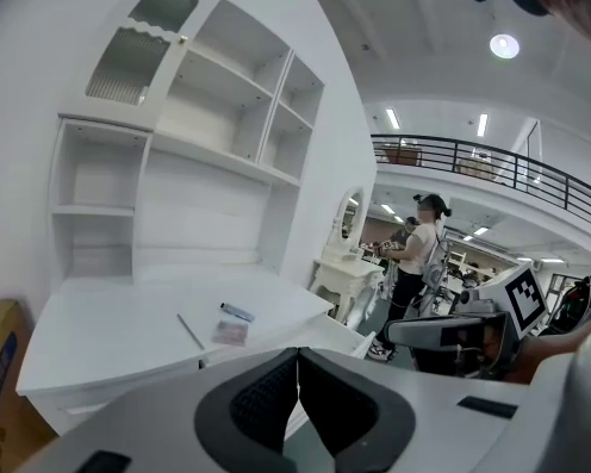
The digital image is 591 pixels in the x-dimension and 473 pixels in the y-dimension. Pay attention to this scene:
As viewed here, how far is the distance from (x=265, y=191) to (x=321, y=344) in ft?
2.954

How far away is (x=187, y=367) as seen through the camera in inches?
12.07

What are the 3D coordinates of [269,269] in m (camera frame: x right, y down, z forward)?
(-0.156, 0.201, 1.075)

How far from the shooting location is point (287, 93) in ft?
3.312

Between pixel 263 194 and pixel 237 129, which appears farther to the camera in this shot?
pixel 263 194

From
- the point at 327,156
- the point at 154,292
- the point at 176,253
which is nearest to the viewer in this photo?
the point at 154,292

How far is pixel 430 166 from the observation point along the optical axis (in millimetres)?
3709

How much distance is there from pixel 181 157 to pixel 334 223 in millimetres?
1482

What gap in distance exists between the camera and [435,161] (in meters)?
3.566

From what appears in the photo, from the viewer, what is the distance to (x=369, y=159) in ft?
7.107

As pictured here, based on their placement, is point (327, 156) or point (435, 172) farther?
point (435, 172)

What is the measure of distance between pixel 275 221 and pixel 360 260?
63.39 inches

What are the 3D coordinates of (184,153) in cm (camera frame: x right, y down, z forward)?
(-45.9, -35.9, 66.4)

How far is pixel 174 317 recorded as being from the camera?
41.8 cm

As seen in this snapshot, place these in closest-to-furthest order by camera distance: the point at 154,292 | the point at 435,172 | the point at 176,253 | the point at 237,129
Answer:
the point at 154,292 < the point at 176,253 < the point at 237,129 < the point at 435,172

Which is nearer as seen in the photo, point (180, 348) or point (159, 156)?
point (180, 348)

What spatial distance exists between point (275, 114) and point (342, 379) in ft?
3.435

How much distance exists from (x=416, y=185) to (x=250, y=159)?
4.248m

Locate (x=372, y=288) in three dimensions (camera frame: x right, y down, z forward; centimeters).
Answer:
(100.9, 67.0, 218.5)

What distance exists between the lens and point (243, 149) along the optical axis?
2.618ft

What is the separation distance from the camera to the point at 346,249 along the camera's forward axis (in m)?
2.124

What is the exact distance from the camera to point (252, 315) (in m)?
0.536

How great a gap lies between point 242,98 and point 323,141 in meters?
0.824
